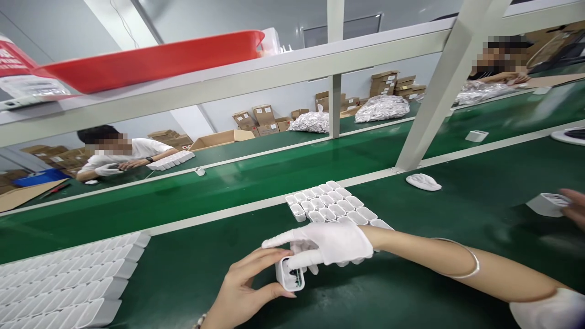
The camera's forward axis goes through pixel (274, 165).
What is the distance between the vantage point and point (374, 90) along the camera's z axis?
3.596 metres

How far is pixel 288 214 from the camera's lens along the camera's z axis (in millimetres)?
421

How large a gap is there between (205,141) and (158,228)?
1.313 meters

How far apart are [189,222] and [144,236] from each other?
0.150 meters

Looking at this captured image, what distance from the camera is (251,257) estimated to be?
0.213 meters

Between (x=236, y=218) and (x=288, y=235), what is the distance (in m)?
0.277

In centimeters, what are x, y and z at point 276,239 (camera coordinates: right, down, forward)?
(0.3, 14.9, 22.0)

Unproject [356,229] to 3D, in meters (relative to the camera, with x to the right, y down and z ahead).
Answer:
(0.109, 0.112, 0.192)

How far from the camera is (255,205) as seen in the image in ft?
1.515

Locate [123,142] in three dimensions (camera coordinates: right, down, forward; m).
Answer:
(-1.078, -0.216, 1.038)

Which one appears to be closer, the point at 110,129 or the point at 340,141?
the point at 340,141

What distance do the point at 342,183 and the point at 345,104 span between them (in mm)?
3843

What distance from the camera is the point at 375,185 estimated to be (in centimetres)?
45.1

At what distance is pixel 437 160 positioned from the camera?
489 millimetres

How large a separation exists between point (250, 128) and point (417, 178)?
313.0 centimetres

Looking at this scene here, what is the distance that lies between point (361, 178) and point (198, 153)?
3.551 feet

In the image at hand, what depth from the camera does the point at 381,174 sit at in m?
0.493

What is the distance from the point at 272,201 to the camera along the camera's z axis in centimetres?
45.8

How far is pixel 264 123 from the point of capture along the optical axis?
326.5 centimetres
